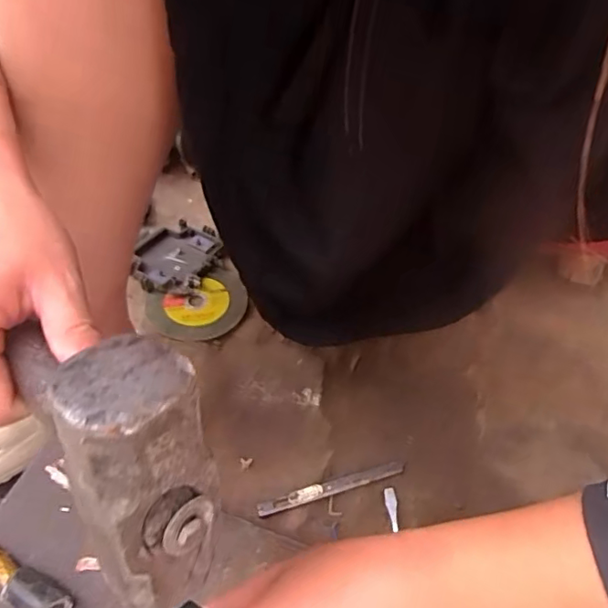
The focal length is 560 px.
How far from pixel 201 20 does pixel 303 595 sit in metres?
0.26

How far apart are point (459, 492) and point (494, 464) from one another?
42 mm

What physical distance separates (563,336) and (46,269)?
1.605 ft

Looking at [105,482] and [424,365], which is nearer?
[105,482]

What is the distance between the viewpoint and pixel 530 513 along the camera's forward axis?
0.23m

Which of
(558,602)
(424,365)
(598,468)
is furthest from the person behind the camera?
(424,365)

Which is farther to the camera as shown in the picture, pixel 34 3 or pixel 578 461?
pixel 578 461

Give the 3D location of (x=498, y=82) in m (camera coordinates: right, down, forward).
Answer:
(0.105, -0.118, 0.307)

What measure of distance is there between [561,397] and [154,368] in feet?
1.46

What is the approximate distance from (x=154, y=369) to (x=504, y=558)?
15.6 centimetres

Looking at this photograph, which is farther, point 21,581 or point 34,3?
point 21,581

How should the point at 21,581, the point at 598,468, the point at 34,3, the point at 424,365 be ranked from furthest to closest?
the point at 424,365 > the point at 598,468 > the point at 21,581 > the point at 34,3

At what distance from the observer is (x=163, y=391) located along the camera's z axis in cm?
16.9

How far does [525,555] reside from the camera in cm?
21.4

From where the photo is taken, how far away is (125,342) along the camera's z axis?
189 millimetres

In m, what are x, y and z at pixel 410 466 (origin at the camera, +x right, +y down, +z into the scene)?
(0.090, 0.138, 0.466)

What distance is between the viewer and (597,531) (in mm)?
202

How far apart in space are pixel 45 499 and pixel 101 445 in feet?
0.90

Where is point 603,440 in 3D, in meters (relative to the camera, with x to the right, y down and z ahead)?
(0.258, 0.118, 0.474)

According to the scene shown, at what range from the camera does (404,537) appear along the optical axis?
0.24m

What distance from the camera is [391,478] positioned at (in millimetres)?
458

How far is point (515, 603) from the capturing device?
0.21 meters

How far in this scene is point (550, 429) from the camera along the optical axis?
0.49 m
